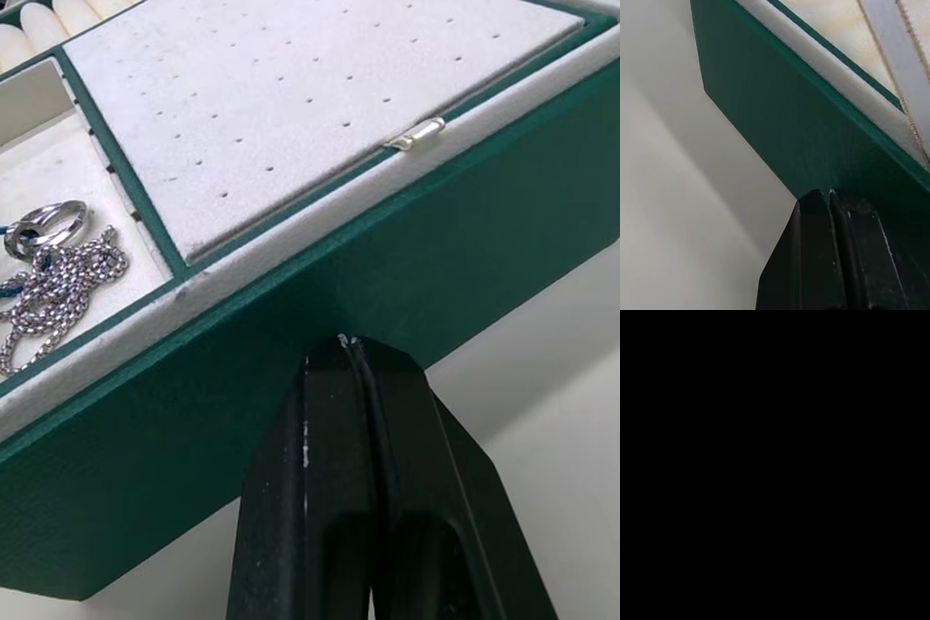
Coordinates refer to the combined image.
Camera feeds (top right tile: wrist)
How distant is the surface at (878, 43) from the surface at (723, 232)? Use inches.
3.3 in
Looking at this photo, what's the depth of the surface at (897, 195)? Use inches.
3.0 in
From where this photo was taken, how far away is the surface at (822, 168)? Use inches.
3.9 in
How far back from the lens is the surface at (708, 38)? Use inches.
5.0 in
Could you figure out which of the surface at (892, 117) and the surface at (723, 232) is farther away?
The surface at (723, 232)
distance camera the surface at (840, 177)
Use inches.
3.7 in
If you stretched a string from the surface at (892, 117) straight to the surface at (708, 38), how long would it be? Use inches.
3.2 in
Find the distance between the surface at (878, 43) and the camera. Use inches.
2.5 in
